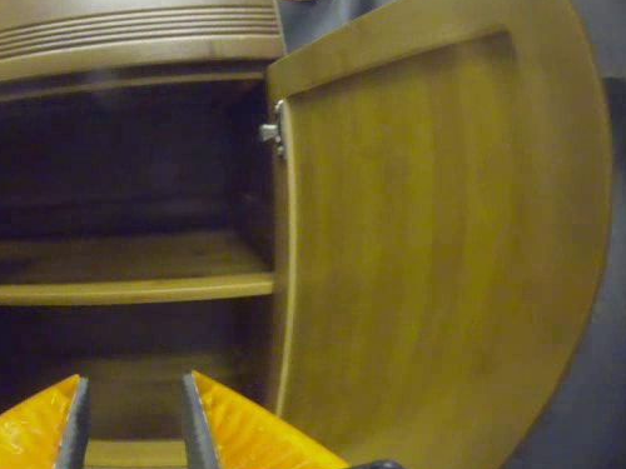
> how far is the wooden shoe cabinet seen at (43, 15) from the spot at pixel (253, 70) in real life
About 19.9cm apart.
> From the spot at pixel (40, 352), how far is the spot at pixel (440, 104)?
My estimate is 79.8cm.
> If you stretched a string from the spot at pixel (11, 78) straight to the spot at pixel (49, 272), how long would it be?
Around 25.3cm.
